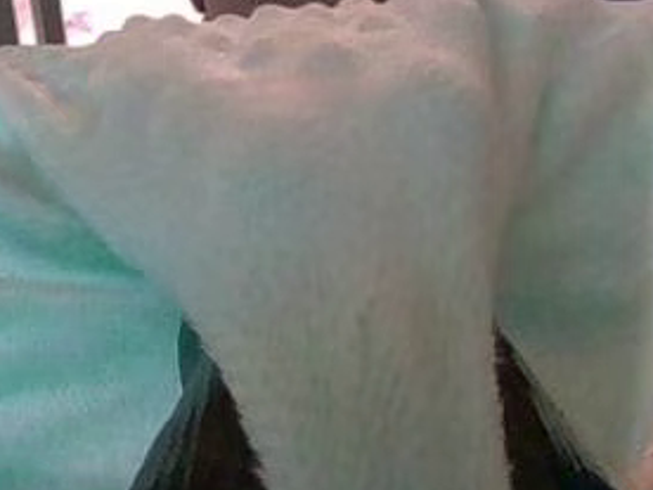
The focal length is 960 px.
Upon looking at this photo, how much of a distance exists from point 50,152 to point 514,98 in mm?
61

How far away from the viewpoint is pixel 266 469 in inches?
2.59

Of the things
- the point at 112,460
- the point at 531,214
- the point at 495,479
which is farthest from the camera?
the point at 531,214

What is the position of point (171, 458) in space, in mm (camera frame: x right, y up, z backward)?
(-11, -15, -66)

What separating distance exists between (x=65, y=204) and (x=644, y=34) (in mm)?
92

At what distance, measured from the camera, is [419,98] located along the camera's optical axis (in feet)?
0.30

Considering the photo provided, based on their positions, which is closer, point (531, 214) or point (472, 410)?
point (472, 410)

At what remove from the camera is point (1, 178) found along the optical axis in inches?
4.78

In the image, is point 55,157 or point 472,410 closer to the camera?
point 472,410

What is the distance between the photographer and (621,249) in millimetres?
130

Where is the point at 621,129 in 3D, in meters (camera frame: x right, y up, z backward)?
(0.040, 0.016, -0.136)

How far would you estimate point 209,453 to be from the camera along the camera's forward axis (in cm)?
6.6

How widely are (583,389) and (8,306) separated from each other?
0.234 feet

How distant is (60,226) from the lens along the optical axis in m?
0.11

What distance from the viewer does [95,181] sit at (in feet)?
0.33

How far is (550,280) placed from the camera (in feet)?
0.42

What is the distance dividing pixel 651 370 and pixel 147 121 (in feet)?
0.24

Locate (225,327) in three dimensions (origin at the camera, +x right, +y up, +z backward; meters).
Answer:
(-0.007, -0.006, -0.070)

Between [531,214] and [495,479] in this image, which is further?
[531,214]

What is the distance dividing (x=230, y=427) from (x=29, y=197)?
0.06 m

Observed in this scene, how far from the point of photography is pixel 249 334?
6.9 centimetres

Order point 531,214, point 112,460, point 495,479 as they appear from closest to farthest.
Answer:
point 495,479
point 112,460
point 531,214
